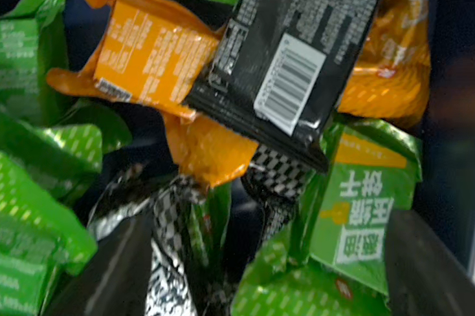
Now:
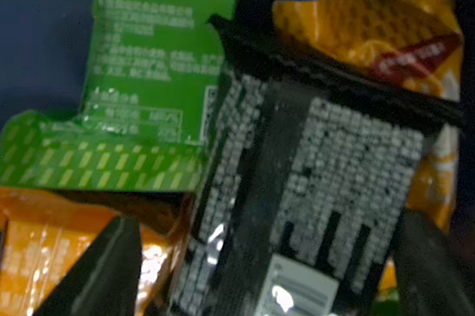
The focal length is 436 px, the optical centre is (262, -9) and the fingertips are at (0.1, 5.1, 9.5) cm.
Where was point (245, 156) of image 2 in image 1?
out of view
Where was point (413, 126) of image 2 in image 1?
out of view
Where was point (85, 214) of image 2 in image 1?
[164, 7]
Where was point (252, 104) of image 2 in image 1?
out of view
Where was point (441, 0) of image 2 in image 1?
out of view
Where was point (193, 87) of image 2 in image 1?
out of view
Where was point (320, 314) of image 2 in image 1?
[311, 77]
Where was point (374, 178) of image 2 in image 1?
out of view
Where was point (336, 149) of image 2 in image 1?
out of view
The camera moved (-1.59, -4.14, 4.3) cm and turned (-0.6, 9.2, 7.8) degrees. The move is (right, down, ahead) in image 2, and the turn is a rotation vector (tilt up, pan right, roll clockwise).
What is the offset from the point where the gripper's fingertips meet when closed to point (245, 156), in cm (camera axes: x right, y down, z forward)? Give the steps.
Match in image 1: out of view, so can't triangulate
Depth by eye: about 9.2 cm
Right of the camera: about -0.4 cm
Down from the camera: about 3.2 cm
From the fingertips = (right, down, depth) - fingertips = (-0.4, 3.2, 9.2) - (0.1, 5.1, 9.5) = (-0.5, -1.9, -0.3) cm
Between the fingers? maybe
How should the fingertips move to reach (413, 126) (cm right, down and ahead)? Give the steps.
Match in image 1: out of view, so can't triangulate
Depth by eye: about 8.8 cm
Right of the camera: about 3.0 cm
Down from the camera: about 2.5 cm
From the fingertips = (right, down, depth) - fingertips = (3.0, 2.5, 8.8) - (0.1, 5.1, 9.5) = (2.9, -2.6, -0.7) cm
Between the fingers? no
